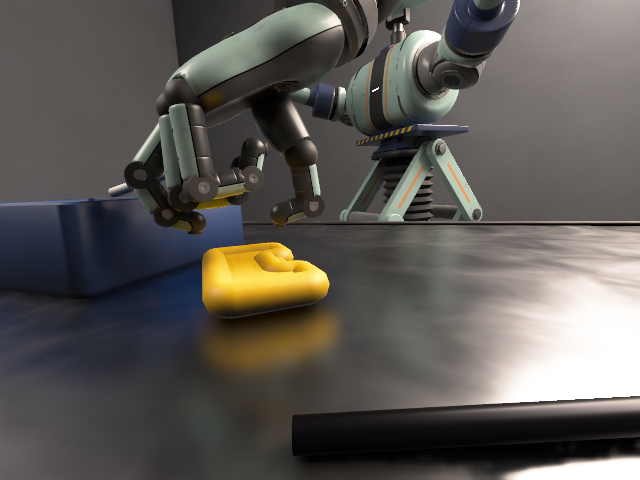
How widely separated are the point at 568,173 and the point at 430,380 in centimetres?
217.1

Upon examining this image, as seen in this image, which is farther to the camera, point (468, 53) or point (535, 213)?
point (535, 213)

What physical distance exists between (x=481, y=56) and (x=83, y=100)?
7.129 feet

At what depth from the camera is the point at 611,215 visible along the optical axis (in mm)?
1707

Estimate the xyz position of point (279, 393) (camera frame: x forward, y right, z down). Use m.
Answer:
(0.089, -0.012, 0.044)

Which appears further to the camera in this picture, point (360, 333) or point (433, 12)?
point (433, 12)

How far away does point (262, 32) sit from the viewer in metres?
0.160

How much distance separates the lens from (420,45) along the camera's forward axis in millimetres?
730

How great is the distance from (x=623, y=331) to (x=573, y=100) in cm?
214.8

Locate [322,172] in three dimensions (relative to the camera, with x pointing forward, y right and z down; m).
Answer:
(2.245, 0.018, -0.484)

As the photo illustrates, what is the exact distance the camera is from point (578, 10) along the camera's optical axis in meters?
1.609

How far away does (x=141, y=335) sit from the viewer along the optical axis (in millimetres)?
130

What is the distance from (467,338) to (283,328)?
7.1 cm

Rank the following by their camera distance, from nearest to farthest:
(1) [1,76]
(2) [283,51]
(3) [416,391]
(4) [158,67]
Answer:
(3) [416,391], (2) [283,51], (1) [1,76], (4) [158,67]

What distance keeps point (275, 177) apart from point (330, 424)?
2398mm

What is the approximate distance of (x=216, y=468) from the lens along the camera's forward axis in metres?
0.066

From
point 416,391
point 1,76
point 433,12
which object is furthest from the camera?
point 433,12

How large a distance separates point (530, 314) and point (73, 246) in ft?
0.743

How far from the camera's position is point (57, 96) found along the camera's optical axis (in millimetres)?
1727

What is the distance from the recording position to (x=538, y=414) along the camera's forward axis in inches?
2.66

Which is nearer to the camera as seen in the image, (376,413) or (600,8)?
(376,413)

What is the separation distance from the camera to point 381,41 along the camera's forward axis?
1.960m

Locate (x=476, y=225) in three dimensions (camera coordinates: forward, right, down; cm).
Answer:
(39.6, 19.8, -1.8)
